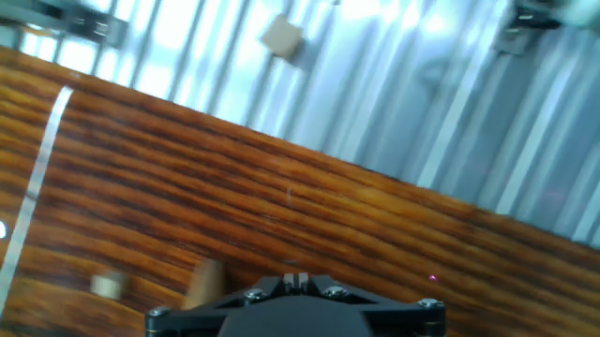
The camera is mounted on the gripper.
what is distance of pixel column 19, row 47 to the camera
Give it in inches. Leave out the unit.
16

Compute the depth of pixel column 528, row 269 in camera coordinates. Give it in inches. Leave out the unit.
16

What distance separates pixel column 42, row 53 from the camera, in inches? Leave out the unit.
16

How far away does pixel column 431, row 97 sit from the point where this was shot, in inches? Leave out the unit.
16

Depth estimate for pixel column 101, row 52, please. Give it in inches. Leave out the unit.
16

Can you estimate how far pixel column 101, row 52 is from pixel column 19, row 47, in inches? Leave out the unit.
3

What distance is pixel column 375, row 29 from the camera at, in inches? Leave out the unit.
15

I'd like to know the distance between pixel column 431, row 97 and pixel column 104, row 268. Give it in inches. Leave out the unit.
14

